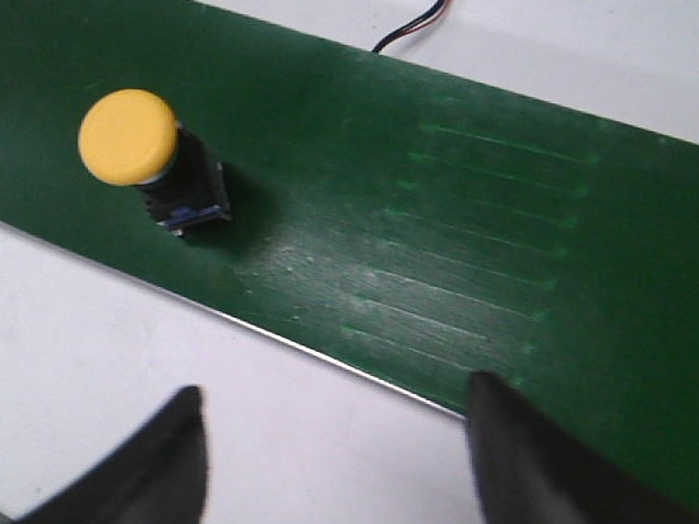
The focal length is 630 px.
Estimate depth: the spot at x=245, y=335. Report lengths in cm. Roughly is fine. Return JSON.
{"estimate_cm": 36}

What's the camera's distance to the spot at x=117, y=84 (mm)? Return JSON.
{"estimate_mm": 327}

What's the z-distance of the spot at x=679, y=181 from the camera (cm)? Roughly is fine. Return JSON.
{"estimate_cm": 27}

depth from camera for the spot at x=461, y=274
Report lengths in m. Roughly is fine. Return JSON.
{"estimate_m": 0.28}

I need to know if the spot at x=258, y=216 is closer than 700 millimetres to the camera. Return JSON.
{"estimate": true}

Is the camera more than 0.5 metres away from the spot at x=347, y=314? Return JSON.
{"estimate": false}

